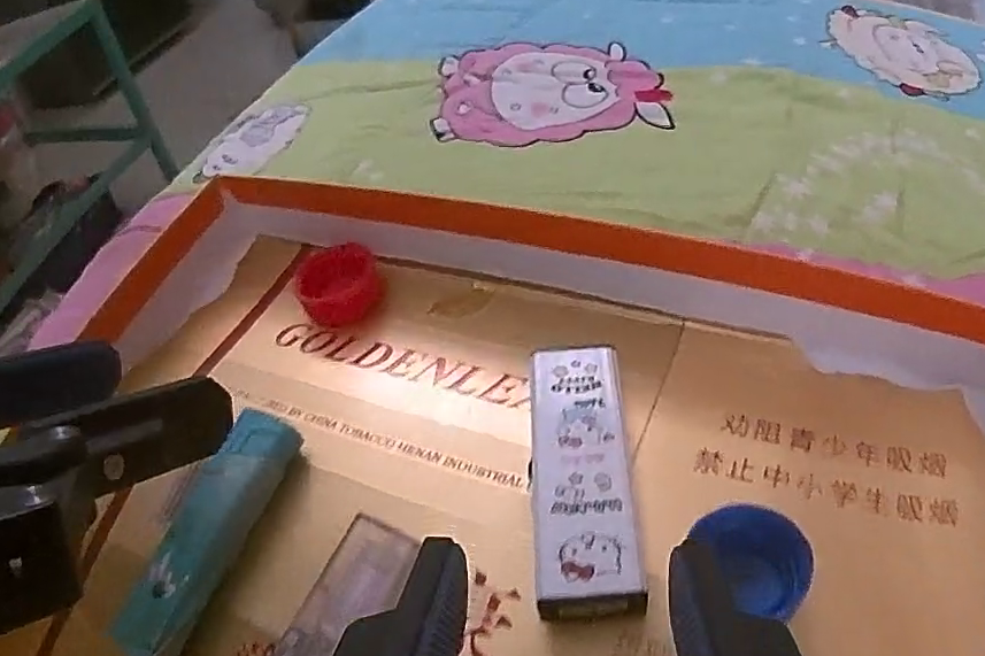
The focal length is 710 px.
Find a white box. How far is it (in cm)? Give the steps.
Pixel: (589, 485)
Edge pixels: (530, 486), (630, 476)
Size in pixels = sqrt((630 - 530)^2 + (486 - 476)^2) = 100 px
Real size ≈ 2.4 cm
Depth = focal length * real size / size in pixels = 710 * 2.4 / 100 = 17.0 cm
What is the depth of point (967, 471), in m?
0.17
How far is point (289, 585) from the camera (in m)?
0.17
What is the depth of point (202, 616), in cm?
17.1
